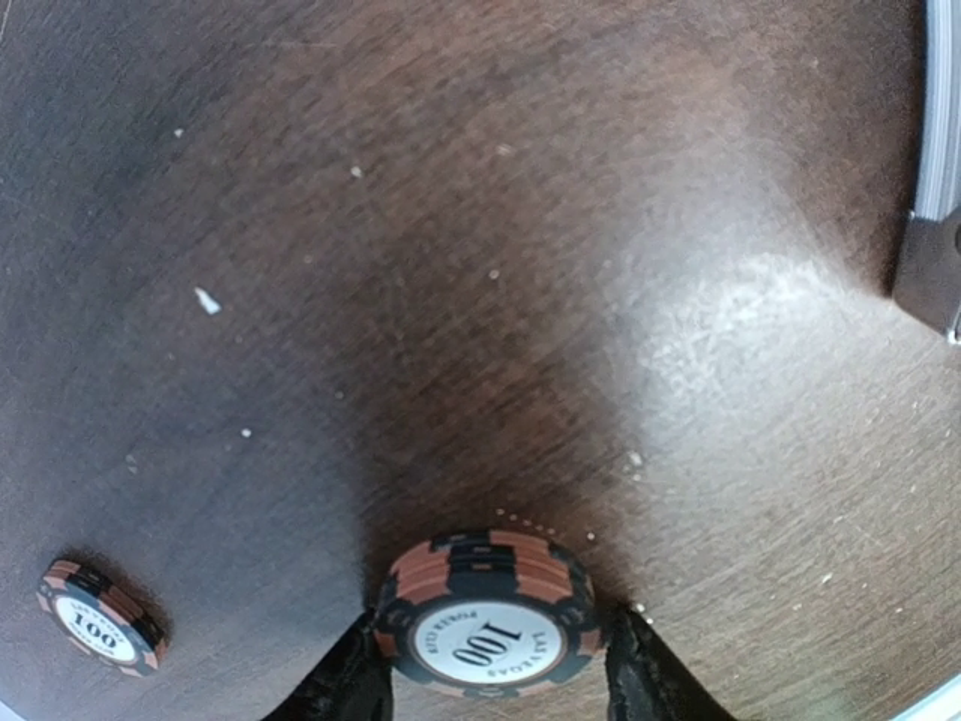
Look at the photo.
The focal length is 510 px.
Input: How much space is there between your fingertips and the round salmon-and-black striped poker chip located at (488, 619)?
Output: The Euclidean distance from the gripper fingertips to the round salmon-and-black striped poker chip located at (488, 619) is 0.022 m.
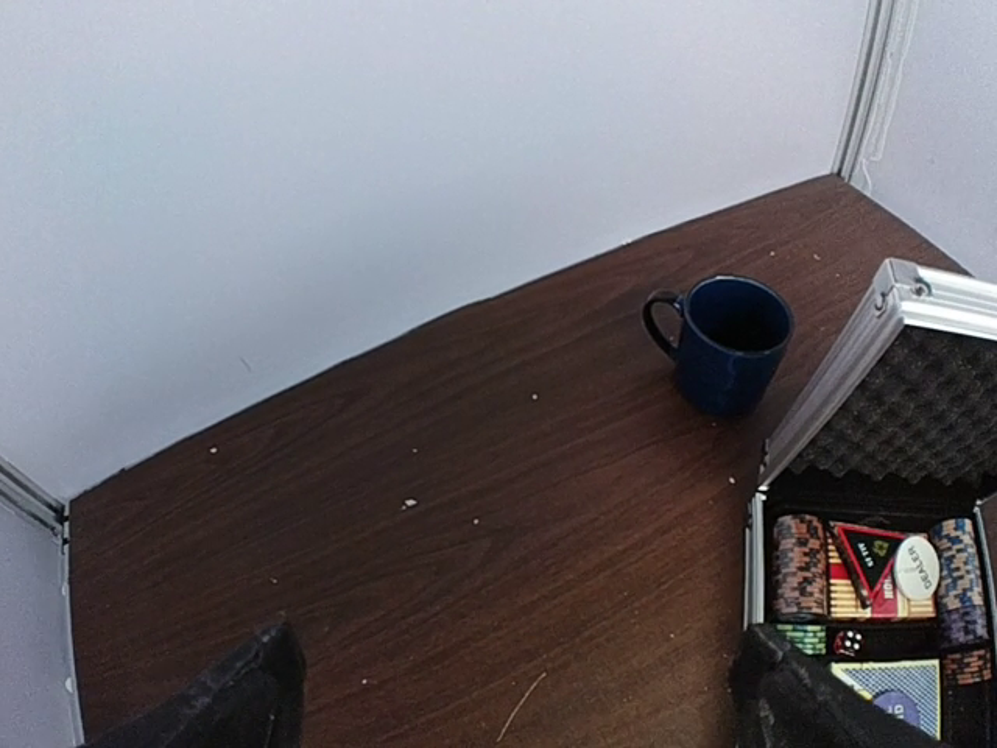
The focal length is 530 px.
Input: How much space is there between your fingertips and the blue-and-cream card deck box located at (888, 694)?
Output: The Euclidean distance from the gripper fingertips to the blue-and-cream card deck box located at (888, 694) is 0.314 m.
